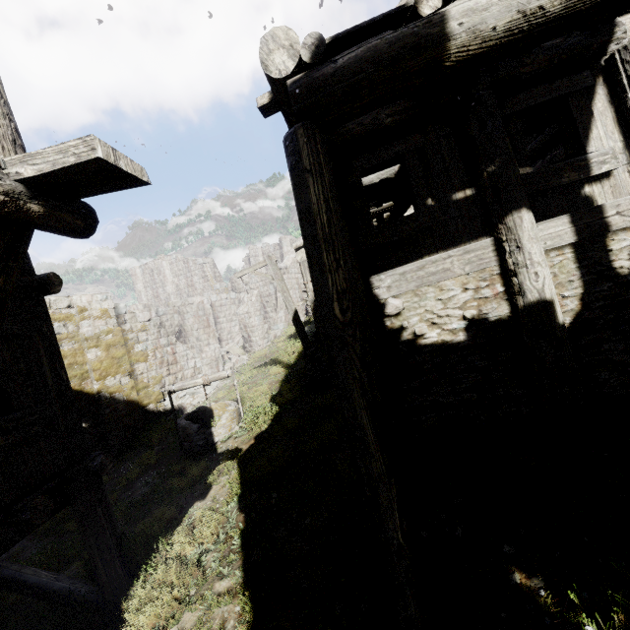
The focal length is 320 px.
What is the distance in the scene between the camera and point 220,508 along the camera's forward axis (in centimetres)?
639

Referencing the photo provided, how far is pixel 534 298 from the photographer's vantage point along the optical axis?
174 inches

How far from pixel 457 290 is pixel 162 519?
24.2 ft

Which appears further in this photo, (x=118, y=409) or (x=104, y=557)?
(x=118, y=409)

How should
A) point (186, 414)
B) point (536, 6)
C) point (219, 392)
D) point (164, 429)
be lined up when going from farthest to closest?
1. point (219, 392)
2. point (164, 429)
3. point (186, 414)
4. point (536, 6)

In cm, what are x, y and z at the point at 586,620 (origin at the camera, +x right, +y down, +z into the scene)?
(209, 235, 242)

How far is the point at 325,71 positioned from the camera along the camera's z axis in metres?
2.88

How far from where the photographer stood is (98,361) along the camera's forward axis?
1271cm

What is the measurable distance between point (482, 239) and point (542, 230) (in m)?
0.82

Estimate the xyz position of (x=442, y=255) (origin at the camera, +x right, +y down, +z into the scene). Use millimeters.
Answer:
(1963, -917, 4852)

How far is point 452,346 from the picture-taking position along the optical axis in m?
4.96

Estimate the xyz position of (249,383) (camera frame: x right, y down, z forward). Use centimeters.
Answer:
(-309, 323, 1486)

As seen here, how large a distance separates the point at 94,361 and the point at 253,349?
10.2 m

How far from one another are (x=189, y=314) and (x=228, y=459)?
10916mm

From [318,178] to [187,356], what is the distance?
15776 millimetres

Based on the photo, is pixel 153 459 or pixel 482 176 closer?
pixel 482 176

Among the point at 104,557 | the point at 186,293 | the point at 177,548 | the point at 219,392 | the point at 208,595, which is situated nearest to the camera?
the point at 208,595

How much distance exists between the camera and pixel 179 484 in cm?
810

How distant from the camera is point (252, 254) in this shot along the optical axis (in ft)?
125

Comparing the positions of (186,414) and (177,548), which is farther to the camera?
(186,414)

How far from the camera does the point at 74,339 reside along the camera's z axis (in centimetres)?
1234

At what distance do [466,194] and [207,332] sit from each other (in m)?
15.7

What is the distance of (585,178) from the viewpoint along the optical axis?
4527 millimetres
